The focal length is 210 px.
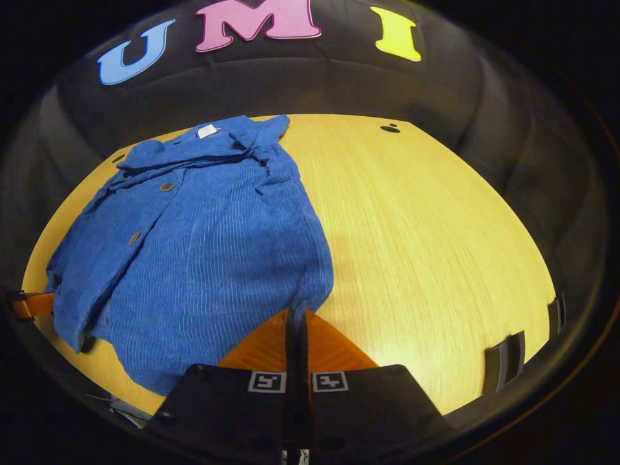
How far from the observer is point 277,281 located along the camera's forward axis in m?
0.15

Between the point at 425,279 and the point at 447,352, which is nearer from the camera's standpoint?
the point at 447,352

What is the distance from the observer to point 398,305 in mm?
148

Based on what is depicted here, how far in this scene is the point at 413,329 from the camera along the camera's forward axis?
0.13m

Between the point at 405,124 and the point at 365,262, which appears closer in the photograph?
the point at 365,262

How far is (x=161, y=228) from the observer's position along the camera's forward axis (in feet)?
0.62

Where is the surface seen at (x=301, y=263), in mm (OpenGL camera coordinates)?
(-7, -28, -162)

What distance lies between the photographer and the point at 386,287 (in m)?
0.16

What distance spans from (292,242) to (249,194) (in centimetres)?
9.7

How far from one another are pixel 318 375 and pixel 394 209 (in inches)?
8.28

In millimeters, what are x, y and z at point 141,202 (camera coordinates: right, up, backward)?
(-244, 52, -224)

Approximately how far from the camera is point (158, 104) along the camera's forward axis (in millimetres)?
407

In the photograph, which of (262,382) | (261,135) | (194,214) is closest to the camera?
(262,382)

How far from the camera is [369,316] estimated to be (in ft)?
0.47

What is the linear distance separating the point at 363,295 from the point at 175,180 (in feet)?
1.00

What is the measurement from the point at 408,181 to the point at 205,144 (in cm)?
37.1

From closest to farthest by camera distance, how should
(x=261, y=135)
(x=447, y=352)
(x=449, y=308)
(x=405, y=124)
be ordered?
(x=447, y=352) < (x=449, y=308) < (x=261, y=135) < (x=405, y=124)

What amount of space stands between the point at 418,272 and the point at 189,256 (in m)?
0.21

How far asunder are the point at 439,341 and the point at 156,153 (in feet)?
1.82

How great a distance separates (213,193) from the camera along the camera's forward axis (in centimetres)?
23.3

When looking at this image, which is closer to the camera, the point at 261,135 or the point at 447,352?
the point at 447,352

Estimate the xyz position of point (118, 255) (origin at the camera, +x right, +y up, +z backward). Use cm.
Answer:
(-21.1, -2.7, -15.3)

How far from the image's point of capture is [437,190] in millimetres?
261
